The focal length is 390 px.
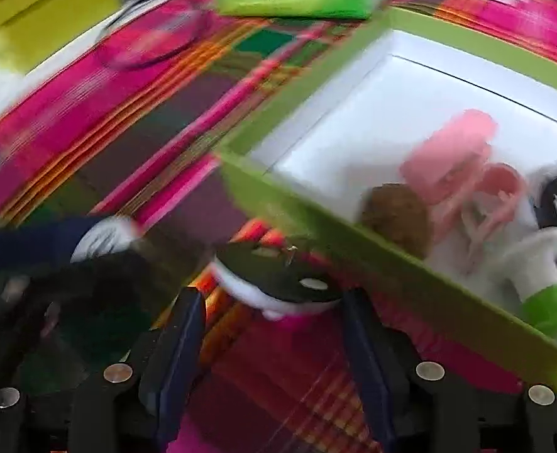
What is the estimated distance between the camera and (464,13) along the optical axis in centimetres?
25.6

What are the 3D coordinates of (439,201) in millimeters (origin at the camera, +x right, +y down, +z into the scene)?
(62, -9, 140)

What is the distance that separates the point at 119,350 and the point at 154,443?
3.23 inches

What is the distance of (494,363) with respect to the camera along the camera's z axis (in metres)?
0.113

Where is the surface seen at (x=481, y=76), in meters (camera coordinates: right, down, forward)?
(0.117, -0.083, 0.186)

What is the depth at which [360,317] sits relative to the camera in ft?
0.335

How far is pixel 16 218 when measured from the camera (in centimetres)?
18.9

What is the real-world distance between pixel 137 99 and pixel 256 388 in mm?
200

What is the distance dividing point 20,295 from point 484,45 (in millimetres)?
232

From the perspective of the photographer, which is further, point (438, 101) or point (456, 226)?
point (438, 101)

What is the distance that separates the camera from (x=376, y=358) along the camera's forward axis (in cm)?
8.5

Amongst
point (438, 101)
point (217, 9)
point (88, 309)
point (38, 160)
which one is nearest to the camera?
point (88, 309)

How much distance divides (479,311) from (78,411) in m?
0.103

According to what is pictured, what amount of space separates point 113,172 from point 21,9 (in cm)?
25.3

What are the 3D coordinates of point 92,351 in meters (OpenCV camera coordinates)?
(-0.075, 0.052, 0.139)

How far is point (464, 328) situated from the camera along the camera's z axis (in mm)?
109

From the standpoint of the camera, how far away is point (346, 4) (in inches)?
9.43

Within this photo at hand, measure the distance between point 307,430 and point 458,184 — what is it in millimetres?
106

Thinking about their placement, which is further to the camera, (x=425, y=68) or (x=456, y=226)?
(x=425, y=68)

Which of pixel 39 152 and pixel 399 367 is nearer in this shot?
pixel 399 367

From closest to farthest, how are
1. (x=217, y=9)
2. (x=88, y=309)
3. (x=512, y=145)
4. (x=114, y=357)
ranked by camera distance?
(x=88, y=309)
(x=114, y=357)
(x=512, y=145)
(x=217, y=9)

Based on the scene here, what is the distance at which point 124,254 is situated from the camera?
0.387 feet

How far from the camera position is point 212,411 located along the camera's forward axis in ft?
0.397
